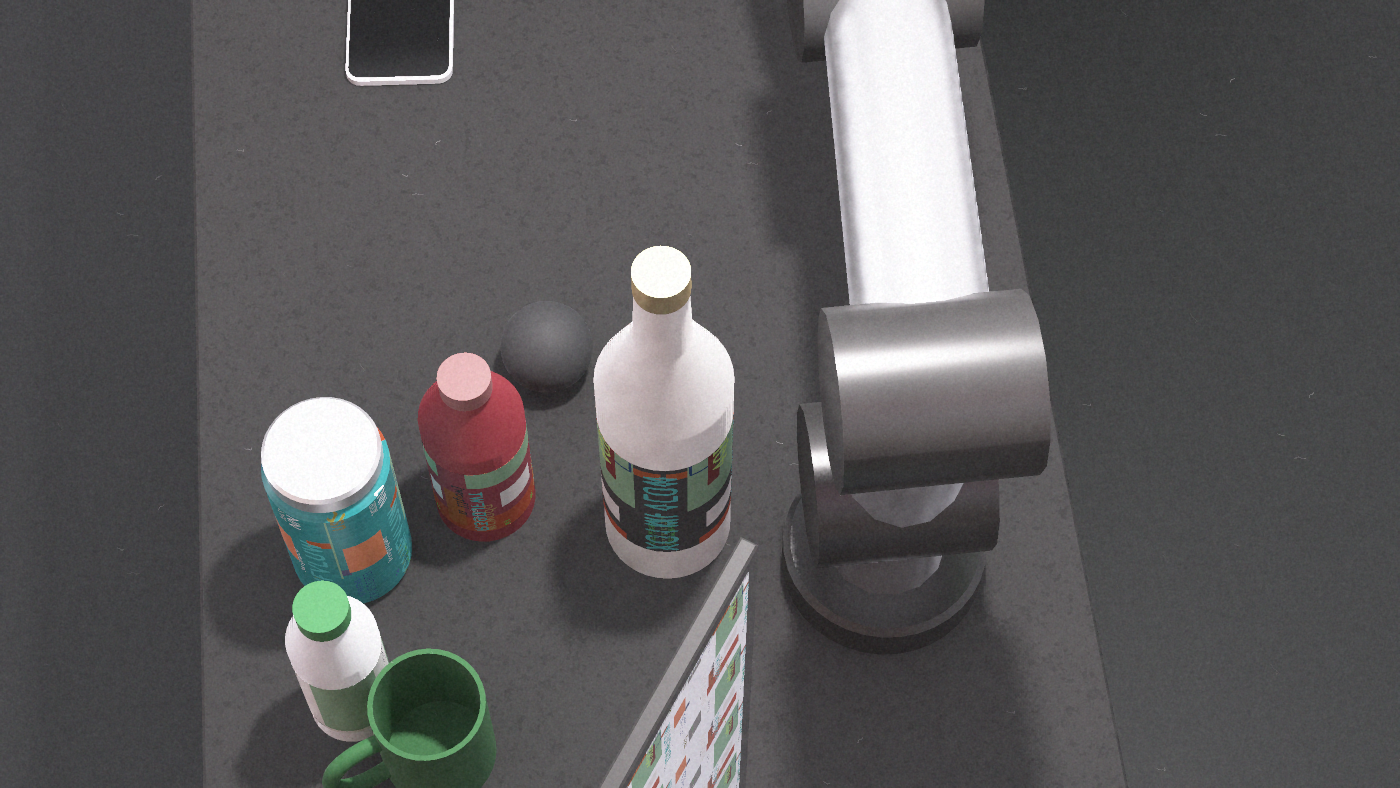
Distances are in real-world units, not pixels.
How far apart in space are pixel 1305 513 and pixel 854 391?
1.160 m

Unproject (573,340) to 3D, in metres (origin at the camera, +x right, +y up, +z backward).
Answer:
(-0.077, 0.032, -1.486)

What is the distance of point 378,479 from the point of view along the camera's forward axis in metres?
1.356

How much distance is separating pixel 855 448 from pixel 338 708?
1.245 ft

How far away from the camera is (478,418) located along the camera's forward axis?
1366mm

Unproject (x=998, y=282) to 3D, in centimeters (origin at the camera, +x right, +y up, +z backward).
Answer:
(19.0, 7.1, -156.1)

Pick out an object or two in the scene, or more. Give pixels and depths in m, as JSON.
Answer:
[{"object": "jar", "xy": [336, 497], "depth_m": 1.333}, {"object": "mug", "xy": [423, 722], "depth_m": 1.422}]

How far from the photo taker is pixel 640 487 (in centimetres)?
135.9

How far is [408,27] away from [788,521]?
45.0 cm

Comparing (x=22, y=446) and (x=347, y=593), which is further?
(x=22, y=446)

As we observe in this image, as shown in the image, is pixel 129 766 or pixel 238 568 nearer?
pixel 238 568

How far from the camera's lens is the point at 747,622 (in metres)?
1.029

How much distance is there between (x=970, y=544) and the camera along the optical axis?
4.411 ft

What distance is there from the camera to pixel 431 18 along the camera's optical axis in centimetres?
164.5

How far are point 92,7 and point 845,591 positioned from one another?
1344 millimetres

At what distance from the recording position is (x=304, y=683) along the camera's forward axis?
1352 mm

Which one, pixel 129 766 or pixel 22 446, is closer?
pixel 129 766

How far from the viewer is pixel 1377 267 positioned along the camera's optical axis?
2323mm
